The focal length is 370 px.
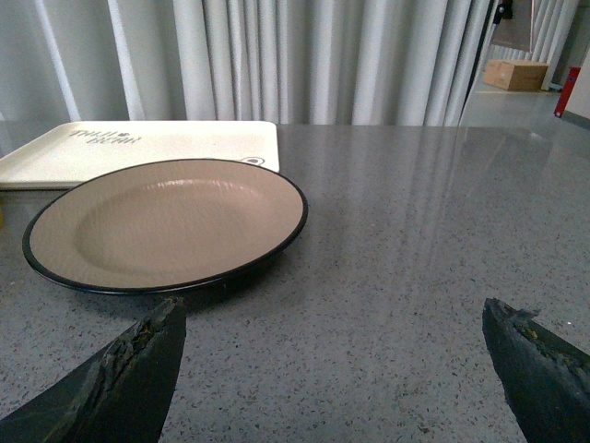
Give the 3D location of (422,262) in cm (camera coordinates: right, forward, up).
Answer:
(11.4, 33.0, -3.3)

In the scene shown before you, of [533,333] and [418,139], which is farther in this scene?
[418,139]

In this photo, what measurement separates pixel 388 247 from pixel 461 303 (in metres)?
0.087

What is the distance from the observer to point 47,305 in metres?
0.272

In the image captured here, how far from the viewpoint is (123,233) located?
320mm

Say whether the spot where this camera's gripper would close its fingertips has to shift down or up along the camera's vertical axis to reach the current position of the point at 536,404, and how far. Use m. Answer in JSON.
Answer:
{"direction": "down", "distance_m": 0.017}

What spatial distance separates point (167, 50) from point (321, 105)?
1.000 feet

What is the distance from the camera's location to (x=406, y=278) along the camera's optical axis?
31.1 centimetres

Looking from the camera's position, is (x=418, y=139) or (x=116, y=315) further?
(x=418, y=139)

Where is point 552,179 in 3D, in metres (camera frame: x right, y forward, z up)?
(0.359, 0.508, 0.065)

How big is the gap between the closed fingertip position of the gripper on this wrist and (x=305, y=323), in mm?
168

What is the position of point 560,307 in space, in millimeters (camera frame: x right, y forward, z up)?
(206, 282, -63)

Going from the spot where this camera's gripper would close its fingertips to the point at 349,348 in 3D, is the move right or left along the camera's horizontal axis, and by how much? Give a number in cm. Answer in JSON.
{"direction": "right", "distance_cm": 2.8}

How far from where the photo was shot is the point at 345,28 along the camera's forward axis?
655 millimetres

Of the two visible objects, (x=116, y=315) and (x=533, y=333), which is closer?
(x=533, y=333)

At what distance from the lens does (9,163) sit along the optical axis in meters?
0.508

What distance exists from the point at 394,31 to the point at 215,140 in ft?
1.242

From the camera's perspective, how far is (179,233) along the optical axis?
0.330 m

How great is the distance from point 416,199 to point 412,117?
1.197ft

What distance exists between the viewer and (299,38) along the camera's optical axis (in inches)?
26.00

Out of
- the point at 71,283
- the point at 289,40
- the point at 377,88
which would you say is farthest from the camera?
the point at 377,88

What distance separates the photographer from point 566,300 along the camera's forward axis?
0.290 m

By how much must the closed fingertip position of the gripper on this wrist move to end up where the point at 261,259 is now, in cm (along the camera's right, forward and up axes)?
(-3.1, 14.5, 0.0)

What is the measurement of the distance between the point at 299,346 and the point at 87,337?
0.471ft

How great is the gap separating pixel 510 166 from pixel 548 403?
21.92 inches

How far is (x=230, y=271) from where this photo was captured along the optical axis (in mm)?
236

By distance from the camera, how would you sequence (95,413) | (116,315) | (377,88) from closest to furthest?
1. (95,413)
2. (116,315)
3. (377,88)
